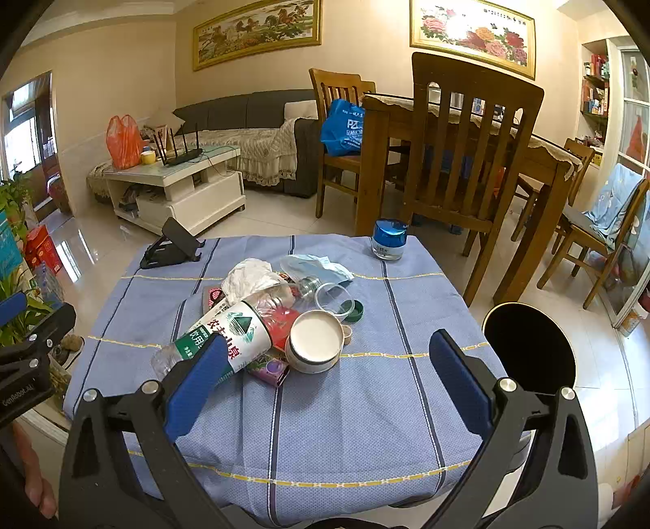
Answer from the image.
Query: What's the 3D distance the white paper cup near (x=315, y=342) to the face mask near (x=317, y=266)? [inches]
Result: 5.5 inches.
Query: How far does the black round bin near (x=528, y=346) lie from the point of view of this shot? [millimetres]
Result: 408 millimetres.
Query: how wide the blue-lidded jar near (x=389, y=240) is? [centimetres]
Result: 6.7 centimetres.
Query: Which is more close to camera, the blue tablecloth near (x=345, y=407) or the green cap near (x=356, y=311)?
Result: The blue tablecloth.
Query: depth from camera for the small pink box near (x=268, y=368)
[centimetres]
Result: 26.2 centimetres.
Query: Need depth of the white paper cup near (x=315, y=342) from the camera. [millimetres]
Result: 228 millimetres.
